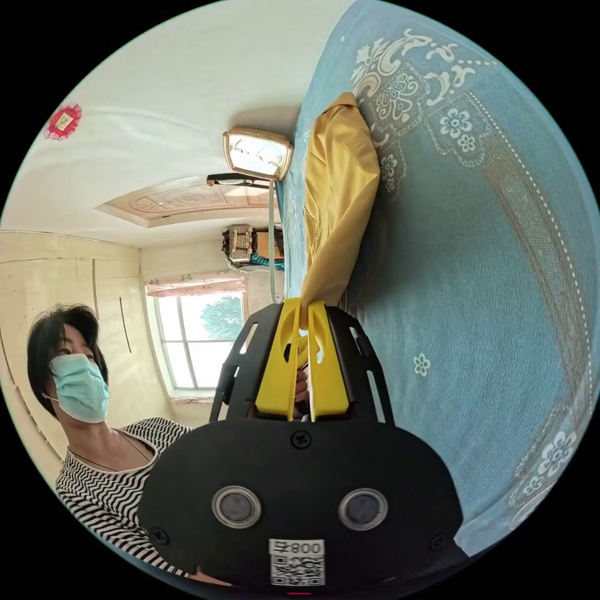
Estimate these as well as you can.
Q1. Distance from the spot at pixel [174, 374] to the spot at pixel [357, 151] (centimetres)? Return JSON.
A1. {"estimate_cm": 492.6}

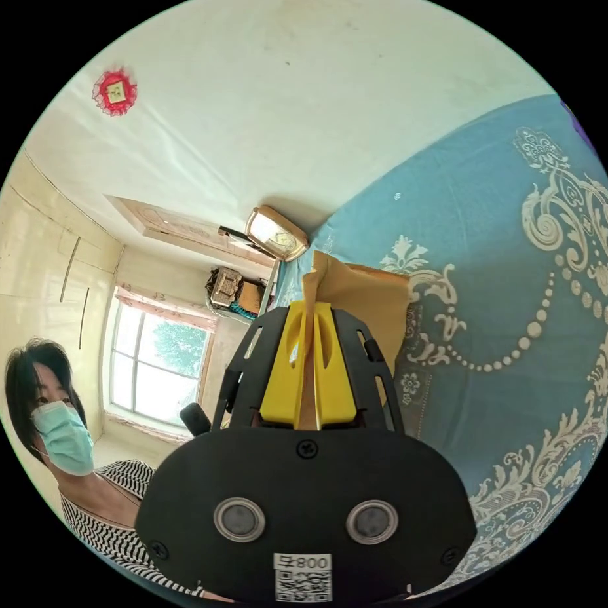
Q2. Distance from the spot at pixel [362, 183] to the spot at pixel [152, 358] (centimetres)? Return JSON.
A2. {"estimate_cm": 409.5}

